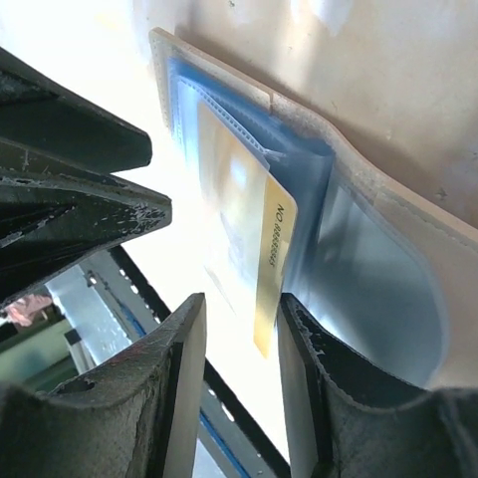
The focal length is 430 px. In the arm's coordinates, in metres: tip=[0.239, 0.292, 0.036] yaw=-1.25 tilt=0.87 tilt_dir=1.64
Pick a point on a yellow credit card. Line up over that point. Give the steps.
Yellow credit card: at (248, 204)
Spot straight below the gripper: (250, 296)
Offset right in the image ≈ -0.001 m
Offset up in the image ≈ 0.037 m
Image right, in the arm's axes = (cos(yaw), sin(yaw)) = (cos(-1.25), sin(-1.25)) = (0.315, -0.949)
Image up, in the arm's axes = (-sin(yaw), cos(yaw)) = (0.949, 0.315)
Move = offset right · image right + offset up · image up = -0.001 · (0.315, -0.949) + 0.037 · (0.949, 0.315) = (0.035, 0.013) m
Target = tip + move = (0.239, 0.292) + (0.035, 0.013) = (0.274, 0.305) m
Distance to move = √(0.035² + 0.013²) = 0.037 m
Lined up before the move (within 0.02 m)? 0.037 ≥ 0.02, so no
